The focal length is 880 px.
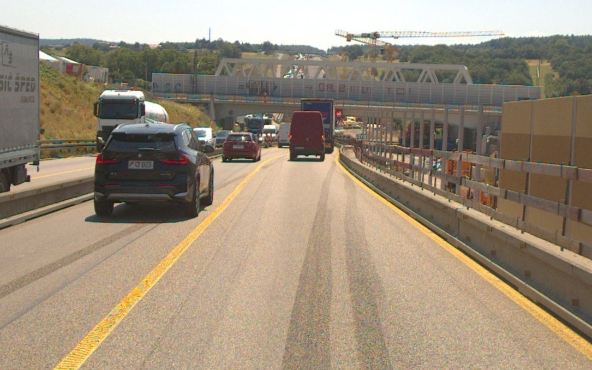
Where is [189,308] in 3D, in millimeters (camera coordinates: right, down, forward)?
(-933, 1026, 7839)

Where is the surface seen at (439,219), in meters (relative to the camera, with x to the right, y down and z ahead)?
(2.33, 0.54, 14.37)

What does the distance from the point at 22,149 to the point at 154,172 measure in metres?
4.61

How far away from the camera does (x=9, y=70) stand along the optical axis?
16765 millimetres

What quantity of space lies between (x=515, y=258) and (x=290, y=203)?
34.5ft

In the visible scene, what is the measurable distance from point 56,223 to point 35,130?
4382 mm

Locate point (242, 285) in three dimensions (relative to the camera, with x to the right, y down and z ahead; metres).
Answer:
(-0.54, 0.96, 9.00)

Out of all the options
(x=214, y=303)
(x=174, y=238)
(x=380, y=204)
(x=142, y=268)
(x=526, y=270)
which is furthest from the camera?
(x=380, y=204)

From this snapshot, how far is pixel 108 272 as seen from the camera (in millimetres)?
9800

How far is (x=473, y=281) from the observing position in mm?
9589

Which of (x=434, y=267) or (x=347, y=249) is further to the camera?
(x=347, y=249)

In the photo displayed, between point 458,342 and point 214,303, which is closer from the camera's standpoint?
point 458,342

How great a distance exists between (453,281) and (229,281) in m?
2.38

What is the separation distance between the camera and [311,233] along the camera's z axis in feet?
45.2

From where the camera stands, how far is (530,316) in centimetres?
768

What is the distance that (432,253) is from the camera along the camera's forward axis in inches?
456

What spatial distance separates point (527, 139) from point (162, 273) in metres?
26.2

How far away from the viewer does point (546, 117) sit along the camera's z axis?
3113 cm

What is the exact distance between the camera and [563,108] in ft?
95.8

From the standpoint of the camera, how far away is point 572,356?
6292 mm

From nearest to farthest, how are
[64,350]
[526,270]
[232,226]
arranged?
[64,350] < [526,270] < [232,226]

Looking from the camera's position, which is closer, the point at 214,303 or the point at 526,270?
the point at 214,303

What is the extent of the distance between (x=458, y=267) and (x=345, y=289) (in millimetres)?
2082
